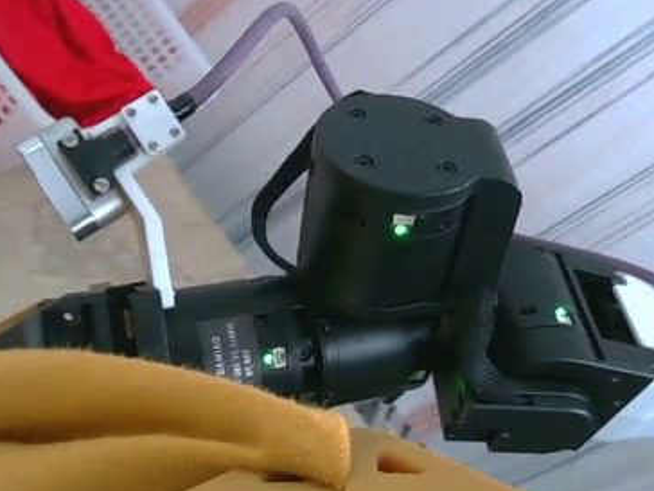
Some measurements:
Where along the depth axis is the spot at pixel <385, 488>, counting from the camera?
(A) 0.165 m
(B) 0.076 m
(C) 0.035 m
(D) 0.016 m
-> B
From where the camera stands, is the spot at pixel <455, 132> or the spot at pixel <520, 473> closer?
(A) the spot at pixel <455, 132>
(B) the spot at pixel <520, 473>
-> A
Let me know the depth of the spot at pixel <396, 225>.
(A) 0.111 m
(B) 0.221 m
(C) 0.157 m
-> B
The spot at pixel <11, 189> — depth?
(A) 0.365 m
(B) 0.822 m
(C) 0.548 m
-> C
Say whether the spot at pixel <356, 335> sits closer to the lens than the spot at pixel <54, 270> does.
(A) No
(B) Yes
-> B
